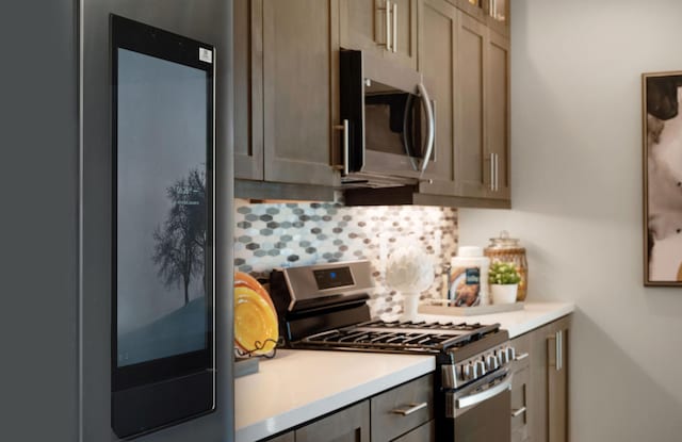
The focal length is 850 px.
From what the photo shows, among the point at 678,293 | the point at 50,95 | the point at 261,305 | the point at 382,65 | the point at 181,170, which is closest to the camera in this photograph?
the point at 50,95

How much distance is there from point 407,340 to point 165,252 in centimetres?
154

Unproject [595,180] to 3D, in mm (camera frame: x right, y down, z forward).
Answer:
(1168, -186, 3898)

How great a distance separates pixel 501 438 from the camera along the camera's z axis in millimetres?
2932

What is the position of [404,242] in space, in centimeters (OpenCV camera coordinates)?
(28, 9, 369)

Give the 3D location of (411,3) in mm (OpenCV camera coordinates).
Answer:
(249, -765, 2982)

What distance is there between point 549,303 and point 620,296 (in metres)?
0.32

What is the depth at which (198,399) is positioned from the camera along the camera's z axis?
50.1 inches

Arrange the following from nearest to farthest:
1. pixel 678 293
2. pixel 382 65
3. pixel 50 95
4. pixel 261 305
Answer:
pixel 50 95 < pixel 261 305 < pixel 382 65 < pixel 678 293

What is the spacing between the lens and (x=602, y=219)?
152 inches

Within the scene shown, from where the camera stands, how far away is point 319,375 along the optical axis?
6.99ft

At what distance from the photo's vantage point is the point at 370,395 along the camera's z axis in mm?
2055

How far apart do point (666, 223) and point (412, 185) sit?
1.34m

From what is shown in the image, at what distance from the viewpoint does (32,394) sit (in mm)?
979

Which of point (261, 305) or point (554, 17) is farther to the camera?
point (554, 17)

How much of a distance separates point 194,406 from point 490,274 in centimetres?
265

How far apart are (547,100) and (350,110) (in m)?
1.77

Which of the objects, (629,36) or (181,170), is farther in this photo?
(629,36)

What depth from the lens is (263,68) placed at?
7.12ft

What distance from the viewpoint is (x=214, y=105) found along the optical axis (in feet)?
4.29

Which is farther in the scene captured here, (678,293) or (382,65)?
(678,293)

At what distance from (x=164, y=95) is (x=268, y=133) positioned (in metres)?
0.98

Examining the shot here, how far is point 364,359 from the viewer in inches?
93.6
